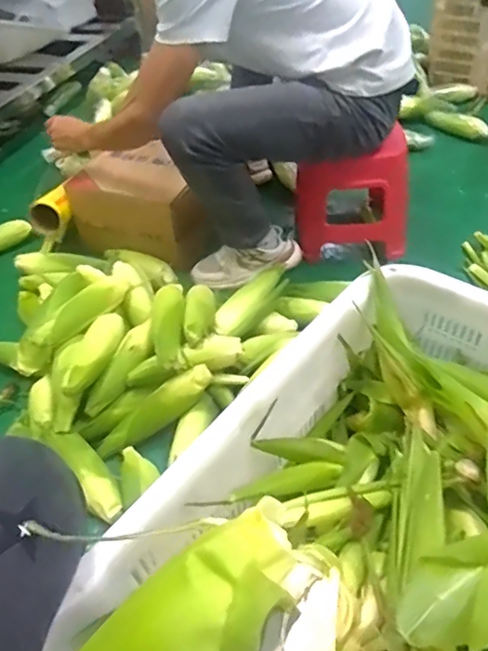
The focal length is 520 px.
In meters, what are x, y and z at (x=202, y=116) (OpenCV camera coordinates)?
(-0.075, -0.373, 0.923)

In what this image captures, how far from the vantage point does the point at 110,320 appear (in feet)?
3.461

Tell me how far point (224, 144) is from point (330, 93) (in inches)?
9.31

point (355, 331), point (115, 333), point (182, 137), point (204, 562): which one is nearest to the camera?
point (204, 562)

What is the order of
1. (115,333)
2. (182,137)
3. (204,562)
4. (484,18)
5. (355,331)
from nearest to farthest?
(204,562), (355,331), (182,137), (115,333), (484,18)

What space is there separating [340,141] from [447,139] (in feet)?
2.739

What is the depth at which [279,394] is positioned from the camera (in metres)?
0.623

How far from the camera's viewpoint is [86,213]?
1346 millimetres

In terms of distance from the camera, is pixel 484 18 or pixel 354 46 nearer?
pixel 354 46

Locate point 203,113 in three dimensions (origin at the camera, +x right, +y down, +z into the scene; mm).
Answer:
(-73, -377, 922)

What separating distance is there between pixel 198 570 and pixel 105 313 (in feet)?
2.887

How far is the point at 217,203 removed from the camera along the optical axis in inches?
41.36

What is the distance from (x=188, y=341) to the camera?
3.207 feet

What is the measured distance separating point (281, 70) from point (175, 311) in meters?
0.505

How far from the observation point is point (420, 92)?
6.247ft

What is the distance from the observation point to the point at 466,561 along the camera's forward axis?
478 millimetres

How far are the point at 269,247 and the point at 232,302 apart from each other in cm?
23.6

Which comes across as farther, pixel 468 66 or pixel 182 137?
pixel 468 66

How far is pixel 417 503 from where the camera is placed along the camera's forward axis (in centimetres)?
56.5

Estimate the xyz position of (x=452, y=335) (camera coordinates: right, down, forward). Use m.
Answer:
(0.301, 0.014, 0.746)

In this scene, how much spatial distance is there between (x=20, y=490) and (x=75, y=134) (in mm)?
997

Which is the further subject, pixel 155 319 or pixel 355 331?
pixel 155 319

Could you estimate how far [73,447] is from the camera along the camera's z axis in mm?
903
